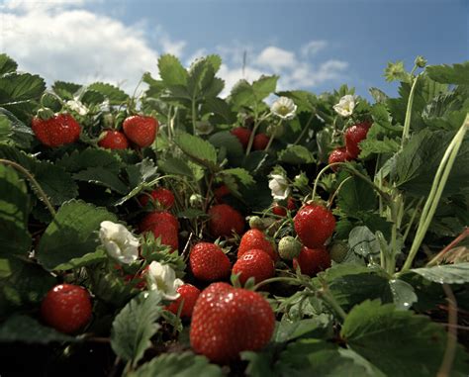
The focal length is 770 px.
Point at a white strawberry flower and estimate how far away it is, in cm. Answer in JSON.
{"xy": [119, 242], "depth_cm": 46.0}
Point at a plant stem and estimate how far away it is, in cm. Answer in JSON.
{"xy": [409, 113], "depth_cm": 55.7}
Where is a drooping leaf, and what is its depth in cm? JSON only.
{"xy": [71, 234], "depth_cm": 45.6}
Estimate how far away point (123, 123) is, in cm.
71.2
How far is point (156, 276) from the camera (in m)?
0.466
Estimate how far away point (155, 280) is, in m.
0.464
